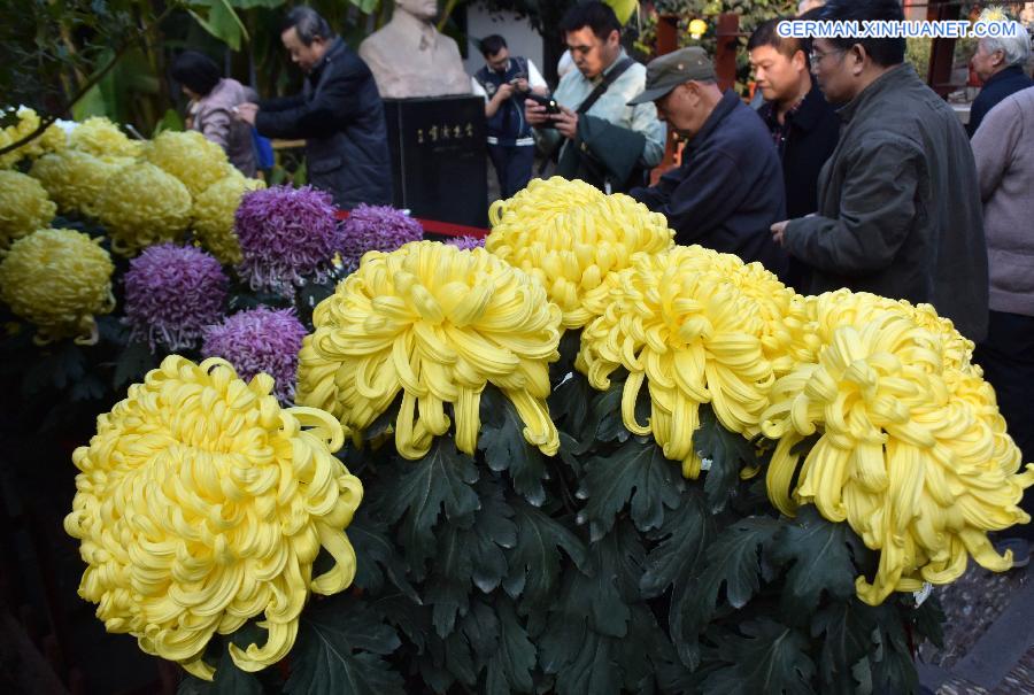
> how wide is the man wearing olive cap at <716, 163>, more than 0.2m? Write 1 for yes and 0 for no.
1
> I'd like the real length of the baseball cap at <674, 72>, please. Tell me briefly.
Best guess, 0.26m.
